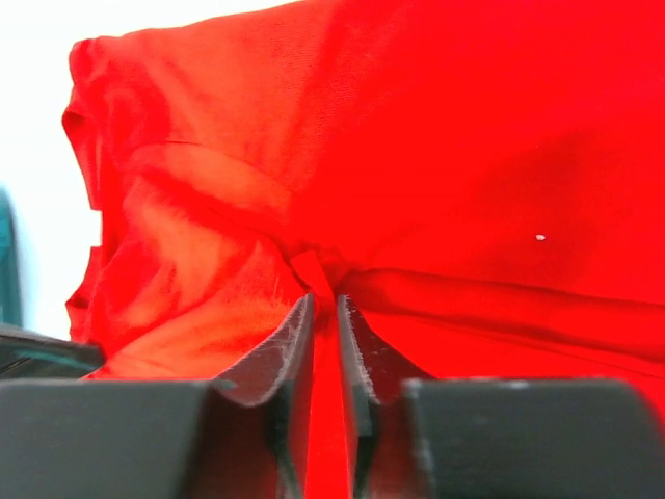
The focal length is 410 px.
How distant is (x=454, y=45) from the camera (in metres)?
0.15

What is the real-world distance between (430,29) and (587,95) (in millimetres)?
61

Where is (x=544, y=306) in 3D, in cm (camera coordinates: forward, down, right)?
(13.7, 1.9, 7.3)

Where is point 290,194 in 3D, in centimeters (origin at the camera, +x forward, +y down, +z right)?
(19.3, -2.6, -1.9)

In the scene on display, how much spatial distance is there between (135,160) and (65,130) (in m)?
0.10

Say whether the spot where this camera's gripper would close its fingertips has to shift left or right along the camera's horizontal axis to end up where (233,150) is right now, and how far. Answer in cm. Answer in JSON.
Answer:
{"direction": "left", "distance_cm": 4.9}

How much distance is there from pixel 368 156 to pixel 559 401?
146 mm

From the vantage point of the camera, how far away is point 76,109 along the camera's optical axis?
0.935 feet

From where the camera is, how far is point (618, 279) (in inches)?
4.91

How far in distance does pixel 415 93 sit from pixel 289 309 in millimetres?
100

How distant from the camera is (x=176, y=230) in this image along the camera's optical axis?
21.8cm

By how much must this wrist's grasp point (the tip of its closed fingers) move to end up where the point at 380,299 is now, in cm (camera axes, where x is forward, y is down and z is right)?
(2.4, 0.0, 2.3)

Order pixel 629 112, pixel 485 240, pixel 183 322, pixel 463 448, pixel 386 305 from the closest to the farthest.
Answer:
pixel 463 448, pixel 629 112, pixel 485 240, pixel 386 305, pixel 183 322

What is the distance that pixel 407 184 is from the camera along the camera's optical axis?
160mm

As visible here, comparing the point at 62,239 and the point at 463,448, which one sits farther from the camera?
the point at 62,239

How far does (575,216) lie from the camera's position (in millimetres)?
130

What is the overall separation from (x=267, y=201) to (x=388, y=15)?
96mm

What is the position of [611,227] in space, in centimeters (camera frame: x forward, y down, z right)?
(12.5, -0.7, 8.7)

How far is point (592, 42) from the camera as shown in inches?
4.87

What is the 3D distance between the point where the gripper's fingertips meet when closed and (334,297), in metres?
0.03

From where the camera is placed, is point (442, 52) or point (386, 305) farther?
point (386, 305)

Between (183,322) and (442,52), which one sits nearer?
(442,52)

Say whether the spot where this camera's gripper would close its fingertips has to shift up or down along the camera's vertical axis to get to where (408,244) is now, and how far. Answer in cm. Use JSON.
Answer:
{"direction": "up", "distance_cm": 2.3}

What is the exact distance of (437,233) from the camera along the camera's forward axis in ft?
0.51

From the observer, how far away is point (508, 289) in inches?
5.64

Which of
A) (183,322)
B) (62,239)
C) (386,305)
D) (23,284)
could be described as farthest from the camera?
(23,284)

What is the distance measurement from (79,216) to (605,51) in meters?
0.36
